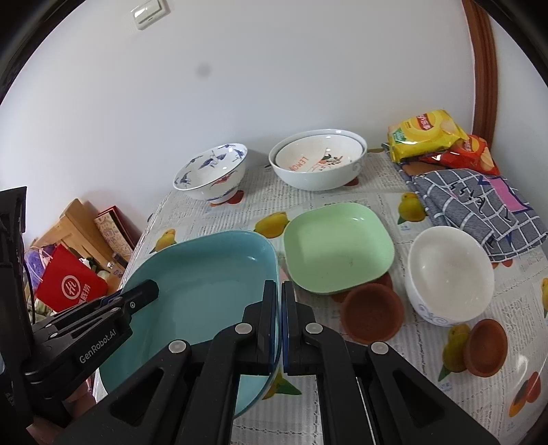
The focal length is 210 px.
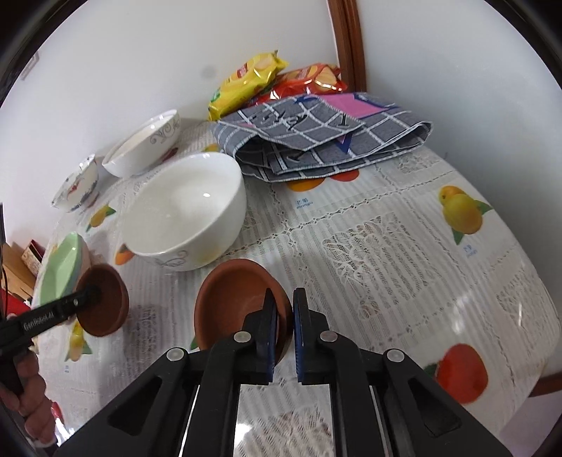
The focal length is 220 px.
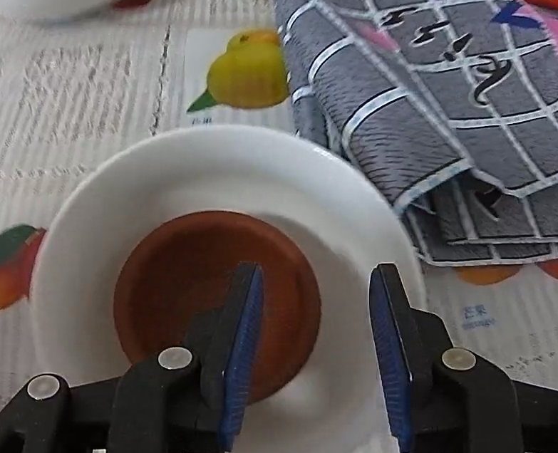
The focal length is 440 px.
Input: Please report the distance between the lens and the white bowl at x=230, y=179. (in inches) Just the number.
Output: 6.4
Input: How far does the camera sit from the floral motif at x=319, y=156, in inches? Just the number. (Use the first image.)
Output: 18.0
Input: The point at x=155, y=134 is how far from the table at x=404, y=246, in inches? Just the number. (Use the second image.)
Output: 15.7
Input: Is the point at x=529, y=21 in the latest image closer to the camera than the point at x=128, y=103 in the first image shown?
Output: Yes
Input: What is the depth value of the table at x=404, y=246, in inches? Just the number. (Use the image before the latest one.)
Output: 6.5
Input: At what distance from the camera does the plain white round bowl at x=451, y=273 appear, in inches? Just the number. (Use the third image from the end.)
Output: 8.5
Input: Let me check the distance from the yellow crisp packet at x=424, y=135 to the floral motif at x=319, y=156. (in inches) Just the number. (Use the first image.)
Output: 9.7
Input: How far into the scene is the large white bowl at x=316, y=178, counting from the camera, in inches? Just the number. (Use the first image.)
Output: 13.2
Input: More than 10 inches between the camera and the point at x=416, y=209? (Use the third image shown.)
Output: No
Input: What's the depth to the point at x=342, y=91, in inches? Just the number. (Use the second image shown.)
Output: 11.7
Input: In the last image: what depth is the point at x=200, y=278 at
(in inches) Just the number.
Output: 6.2
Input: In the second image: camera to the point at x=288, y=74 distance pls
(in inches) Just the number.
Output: 13.6
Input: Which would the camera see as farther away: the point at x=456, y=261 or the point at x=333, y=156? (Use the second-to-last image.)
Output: point at x=333, y=156
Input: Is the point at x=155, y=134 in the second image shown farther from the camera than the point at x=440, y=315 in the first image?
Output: Yes
